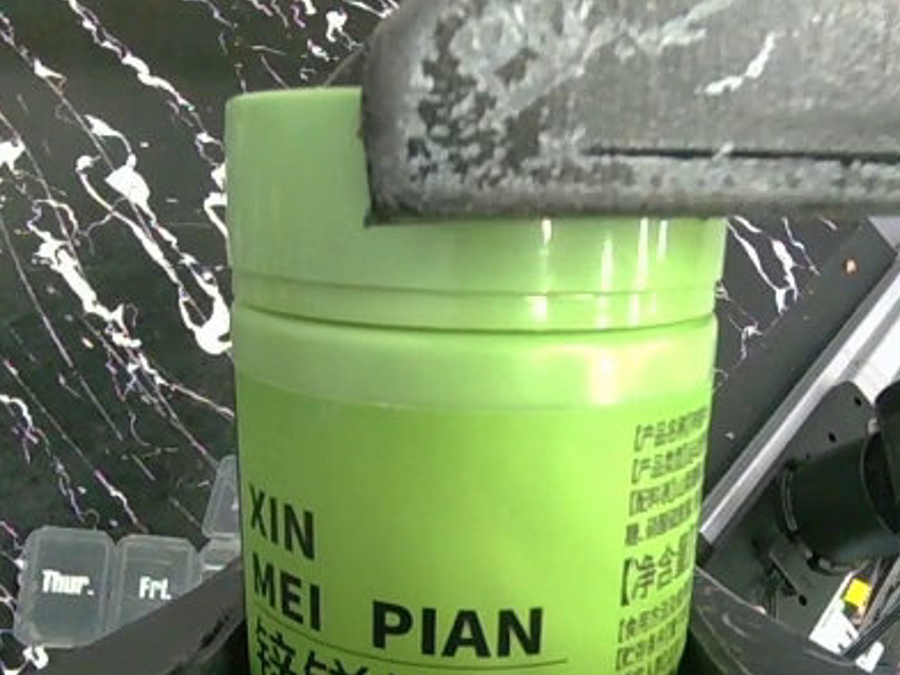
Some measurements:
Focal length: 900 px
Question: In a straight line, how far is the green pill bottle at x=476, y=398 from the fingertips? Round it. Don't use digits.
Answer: Eight centimetres

